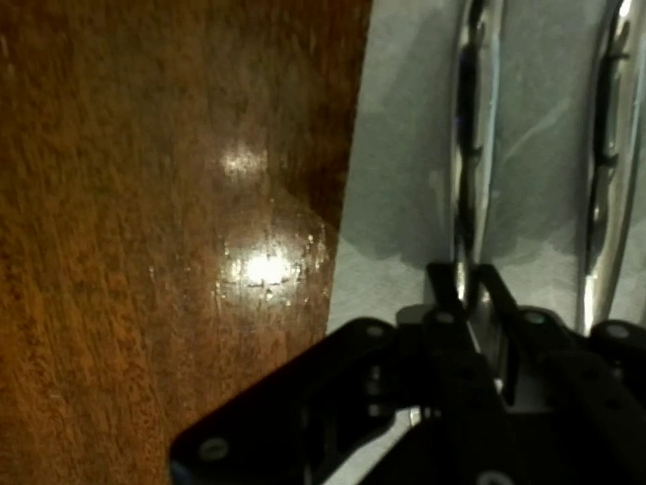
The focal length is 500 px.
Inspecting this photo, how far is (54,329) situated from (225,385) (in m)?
0.061

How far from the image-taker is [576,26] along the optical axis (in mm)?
136

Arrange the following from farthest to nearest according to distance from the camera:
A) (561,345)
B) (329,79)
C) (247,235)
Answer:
(247,235)
(329,79)
(561,345)

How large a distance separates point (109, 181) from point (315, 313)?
7.8cm

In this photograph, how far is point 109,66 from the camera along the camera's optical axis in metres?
0.144

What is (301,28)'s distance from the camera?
0.454 ft

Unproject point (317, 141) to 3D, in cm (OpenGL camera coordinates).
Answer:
(-0.1, 3.1, -15.1)

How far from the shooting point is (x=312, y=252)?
0.544 feet

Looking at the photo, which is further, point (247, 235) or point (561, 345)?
point (247, 235)

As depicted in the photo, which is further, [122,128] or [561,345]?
[122,128]

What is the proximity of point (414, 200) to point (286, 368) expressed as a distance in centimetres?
7.5

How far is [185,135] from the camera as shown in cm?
15.1

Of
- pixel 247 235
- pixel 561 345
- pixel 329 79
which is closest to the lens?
pixel 561 345

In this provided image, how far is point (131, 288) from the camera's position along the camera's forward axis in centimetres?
17.2

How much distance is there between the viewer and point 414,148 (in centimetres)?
15.1

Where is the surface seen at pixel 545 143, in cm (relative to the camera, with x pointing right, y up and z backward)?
(7.0, 3.1, -14.9)

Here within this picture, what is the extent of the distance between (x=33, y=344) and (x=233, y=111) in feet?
0.357

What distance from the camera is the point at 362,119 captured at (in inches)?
5.82

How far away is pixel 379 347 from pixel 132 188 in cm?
9.3

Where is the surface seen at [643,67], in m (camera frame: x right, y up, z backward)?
(0.095, 0.052, -0.139)

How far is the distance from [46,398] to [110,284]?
0.056m

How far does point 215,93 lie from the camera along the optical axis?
0.478 feet

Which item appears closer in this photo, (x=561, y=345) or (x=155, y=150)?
(x=561, y=345)
